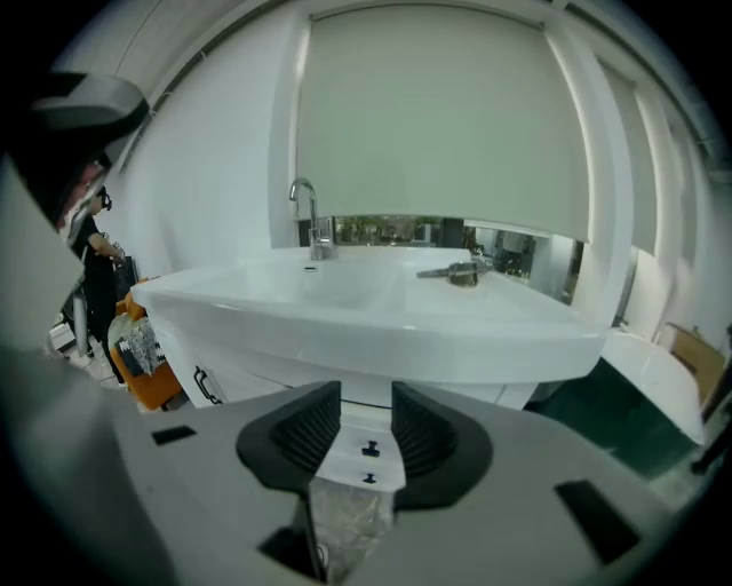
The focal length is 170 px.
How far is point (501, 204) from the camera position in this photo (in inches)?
22.45

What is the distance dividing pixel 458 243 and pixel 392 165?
0.439 m

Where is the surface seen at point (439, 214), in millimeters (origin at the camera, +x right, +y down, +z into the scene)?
(305, -352, 653)

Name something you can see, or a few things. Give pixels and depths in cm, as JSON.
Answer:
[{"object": "low tap", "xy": [460, 274], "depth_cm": 31.1}, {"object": "tall tap", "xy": [315, 242], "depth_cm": 54.8}]

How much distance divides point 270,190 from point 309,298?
51.3 centimetres

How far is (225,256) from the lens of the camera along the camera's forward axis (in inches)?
28.57

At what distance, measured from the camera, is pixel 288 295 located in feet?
1.796

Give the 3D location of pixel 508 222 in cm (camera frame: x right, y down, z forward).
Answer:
(61.1, -32.8, 58.9)

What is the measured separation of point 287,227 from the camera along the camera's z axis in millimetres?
753

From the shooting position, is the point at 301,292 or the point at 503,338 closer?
the point at 503,338

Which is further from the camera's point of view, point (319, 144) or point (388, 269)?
point (319, 144)

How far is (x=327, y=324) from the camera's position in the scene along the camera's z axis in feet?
0.454

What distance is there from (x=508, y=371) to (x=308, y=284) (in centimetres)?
53.0

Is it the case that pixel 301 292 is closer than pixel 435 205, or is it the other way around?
pixel 301 292

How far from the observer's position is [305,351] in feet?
0.513

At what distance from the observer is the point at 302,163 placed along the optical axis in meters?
0.686

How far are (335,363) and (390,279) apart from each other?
35.4 centimetres

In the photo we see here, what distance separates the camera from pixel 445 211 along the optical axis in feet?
2.105
